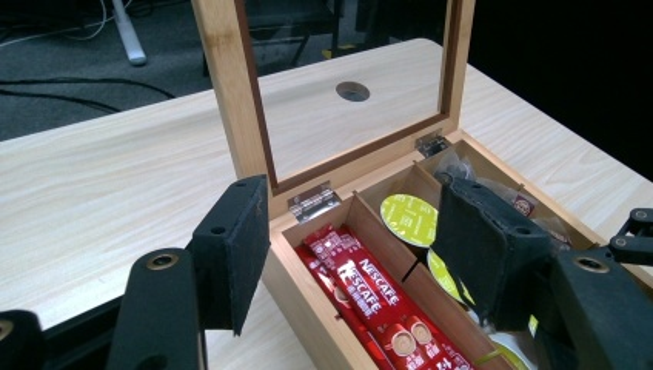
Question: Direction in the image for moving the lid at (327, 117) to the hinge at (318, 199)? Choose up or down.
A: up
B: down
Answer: B

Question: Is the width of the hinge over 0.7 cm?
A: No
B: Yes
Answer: B

